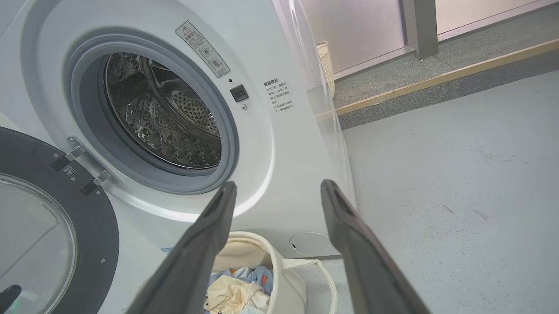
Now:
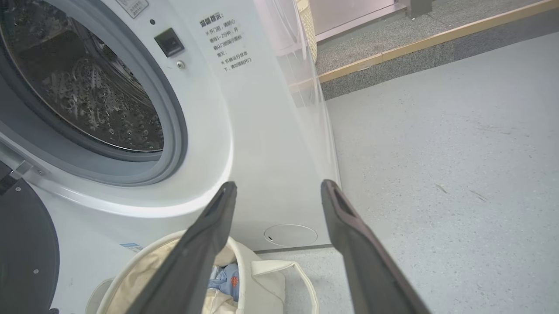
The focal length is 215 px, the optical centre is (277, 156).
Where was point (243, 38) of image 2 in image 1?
[290, 92]
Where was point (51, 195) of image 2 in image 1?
[119, 201]
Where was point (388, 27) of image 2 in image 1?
[398, 67]
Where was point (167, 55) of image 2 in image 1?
[236, 100]
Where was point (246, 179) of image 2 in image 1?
[277, 193]
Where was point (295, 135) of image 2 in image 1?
[321, 156]
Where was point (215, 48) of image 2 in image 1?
[271, 98]
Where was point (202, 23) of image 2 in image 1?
[265, 84]
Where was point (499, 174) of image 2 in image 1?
[499, 196]
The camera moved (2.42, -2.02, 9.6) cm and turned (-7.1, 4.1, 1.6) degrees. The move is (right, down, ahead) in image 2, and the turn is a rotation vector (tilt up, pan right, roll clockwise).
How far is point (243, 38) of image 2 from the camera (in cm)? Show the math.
In image 1: (290, 92)
Lens distortion: small
Corrected for the turn = (290, 92) rotated by (7.1, -4.1, -1.6) degrees = (273, 62)
Parallax in x = 273 - 243 = 30 px
Pixels from centre = 273 - 277 = -4 px
Depth = (focal length * move right - pixels from centre * move ahead) / parallax = (215 * 2.42 - (-4) * 9.6) / 30 = (520.3 - (-38.4)) / 30 = 558.7 / 30 = 18.6 cm
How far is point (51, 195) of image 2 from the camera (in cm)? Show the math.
In image 1: (119, 201)
Lens distortion: too large to triangulate
Estimated depth ~ 40.8 cm
